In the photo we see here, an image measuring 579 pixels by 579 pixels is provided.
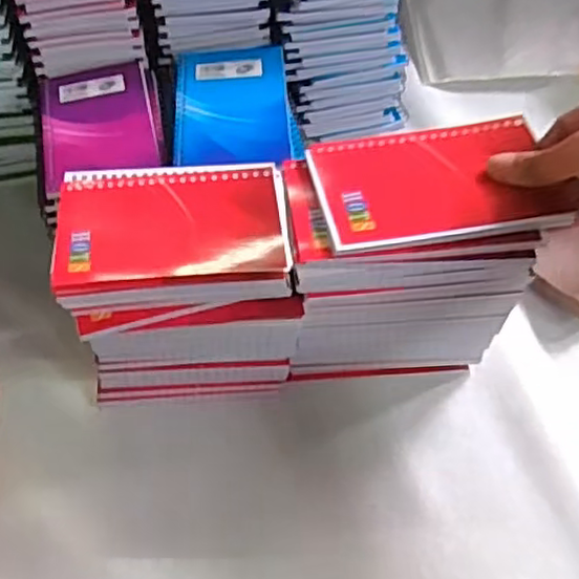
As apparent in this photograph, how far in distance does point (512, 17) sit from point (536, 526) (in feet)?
2.260

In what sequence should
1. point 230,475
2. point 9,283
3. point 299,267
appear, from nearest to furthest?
point 299,267 → point 230,475 → point 9,283

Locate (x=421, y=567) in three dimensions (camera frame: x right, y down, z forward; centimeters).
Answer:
(7.5, 16.6, 41.9)

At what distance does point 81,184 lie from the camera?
0.408 metres

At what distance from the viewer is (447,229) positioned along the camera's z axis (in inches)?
15.76

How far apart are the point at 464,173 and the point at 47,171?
27.0 centimetres

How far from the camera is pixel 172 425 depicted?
1.530 ft

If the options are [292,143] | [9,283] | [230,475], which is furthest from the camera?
[9,283]

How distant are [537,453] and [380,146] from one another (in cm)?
22.4

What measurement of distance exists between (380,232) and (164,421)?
19.9 cm

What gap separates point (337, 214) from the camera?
1.308ft

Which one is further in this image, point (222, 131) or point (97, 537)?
point (222, 131)

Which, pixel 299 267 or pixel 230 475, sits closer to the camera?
pixel 299 267

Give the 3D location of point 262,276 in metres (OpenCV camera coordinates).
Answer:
(-0.017, -0.007, 0.382)

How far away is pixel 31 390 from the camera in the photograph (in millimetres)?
490

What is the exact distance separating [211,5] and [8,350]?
12.40 inches

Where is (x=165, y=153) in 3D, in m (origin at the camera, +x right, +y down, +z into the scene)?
(-0.089, -0.096, 0.475)

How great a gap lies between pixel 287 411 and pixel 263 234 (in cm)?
14.5

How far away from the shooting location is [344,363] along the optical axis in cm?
48.6

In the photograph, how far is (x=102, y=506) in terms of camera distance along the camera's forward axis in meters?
0.426

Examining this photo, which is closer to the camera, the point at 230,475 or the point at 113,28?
the point at 230,475

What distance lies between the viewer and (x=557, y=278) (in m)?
0.540

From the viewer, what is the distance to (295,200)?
412 mm
